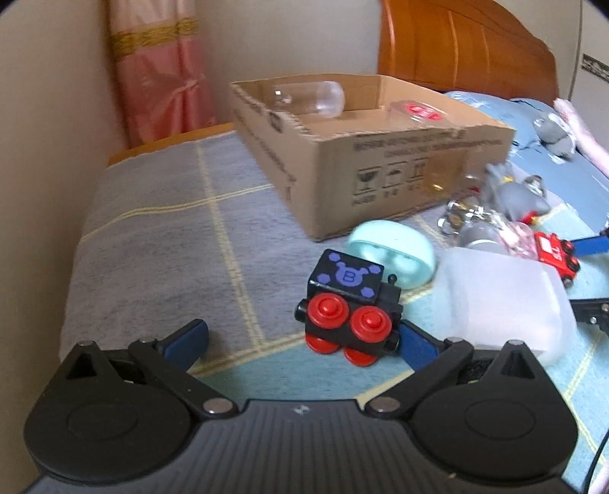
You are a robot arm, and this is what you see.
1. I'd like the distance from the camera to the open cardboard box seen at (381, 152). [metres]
About 0.165 metres from the camera.
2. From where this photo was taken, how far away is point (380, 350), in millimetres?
The depth is 127 millimetres.
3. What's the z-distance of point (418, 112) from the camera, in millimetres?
Approximately 264 millimetres.
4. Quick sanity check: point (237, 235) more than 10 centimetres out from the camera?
Yes.
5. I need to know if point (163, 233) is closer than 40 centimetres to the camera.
Yes.
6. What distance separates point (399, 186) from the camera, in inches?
Depth: 7.6 inches.
